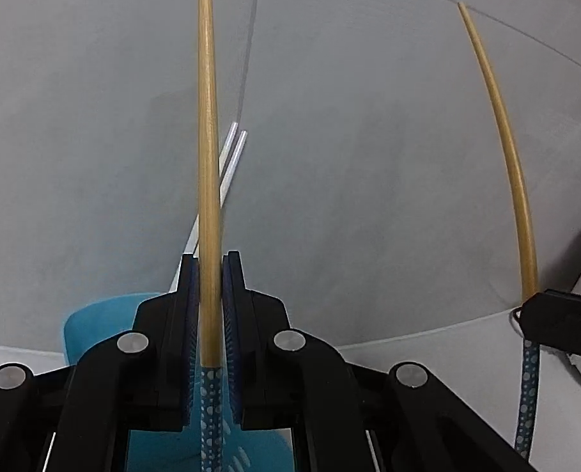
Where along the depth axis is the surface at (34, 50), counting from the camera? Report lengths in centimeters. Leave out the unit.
16.9
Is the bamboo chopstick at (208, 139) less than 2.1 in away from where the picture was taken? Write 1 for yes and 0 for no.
0
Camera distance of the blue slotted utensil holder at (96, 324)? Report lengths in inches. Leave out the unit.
8.4
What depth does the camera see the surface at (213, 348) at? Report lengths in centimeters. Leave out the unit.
12.0
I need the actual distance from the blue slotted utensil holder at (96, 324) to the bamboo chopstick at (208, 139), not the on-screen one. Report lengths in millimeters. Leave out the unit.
150
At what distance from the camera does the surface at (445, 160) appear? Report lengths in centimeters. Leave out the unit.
30.9
